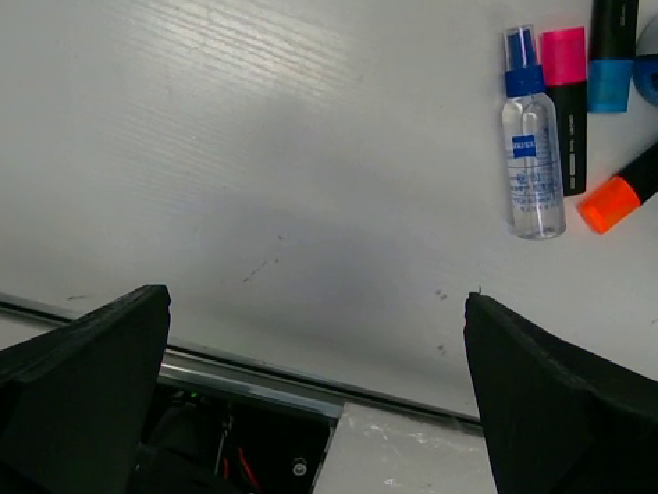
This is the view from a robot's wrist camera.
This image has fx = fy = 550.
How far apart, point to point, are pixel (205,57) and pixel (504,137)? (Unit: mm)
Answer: about 193mm
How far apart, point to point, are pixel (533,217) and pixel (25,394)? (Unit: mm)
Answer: about 315mm
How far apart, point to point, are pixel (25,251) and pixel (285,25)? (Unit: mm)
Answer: about 217mm
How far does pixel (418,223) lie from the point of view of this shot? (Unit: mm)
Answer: about 364mm
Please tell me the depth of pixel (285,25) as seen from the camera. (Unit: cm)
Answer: about 32.5cm
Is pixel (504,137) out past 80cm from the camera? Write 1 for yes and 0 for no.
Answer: 0
